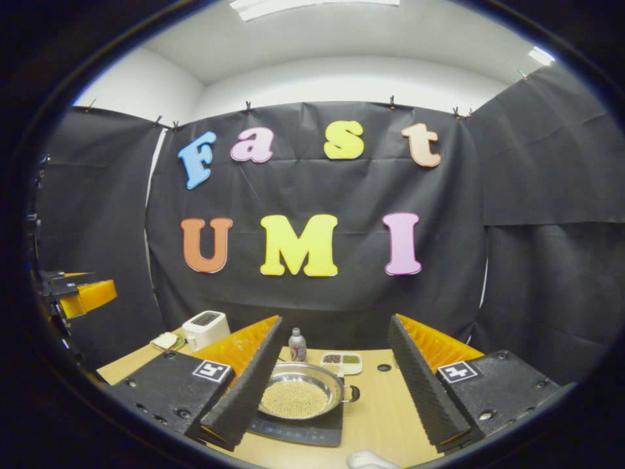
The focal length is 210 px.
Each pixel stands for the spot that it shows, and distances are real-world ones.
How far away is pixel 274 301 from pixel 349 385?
551mm

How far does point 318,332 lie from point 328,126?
1.185 m

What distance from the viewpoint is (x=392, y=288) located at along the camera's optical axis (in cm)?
85.2

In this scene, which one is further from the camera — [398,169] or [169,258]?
[169,258]

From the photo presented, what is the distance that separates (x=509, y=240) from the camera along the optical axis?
583mm

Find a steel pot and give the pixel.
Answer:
(301, 397)

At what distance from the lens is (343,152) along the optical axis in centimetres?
96.1

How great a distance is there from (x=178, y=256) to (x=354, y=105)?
138.1cm

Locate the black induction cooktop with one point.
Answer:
[299, 432]

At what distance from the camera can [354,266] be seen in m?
0.893

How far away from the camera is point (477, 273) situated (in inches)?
29.51

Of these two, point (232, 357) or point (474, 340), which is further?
point (474, 340)

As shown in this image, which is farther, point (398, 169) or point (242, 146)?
point (242, 146)

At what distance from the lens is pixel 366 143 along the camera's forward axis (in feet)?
3.088

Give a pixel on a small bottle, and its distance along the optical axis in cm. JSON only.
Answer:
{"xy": [297, 345], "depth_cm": 65.2}

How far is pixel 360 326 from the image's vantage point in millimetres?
864

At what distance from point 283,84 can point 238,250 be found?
4.221 ft

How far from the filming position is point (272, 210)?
0.973m

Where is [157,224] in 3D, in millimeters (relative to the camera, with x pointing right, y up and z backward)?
(-982, 77, -1046)

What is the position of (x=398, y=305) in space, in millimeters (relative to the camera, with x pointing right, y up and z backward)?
(383, -367, -840)

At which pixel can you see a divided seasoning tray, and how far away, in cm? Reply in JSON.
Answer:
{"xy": [340, 363], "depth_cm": 65.3}
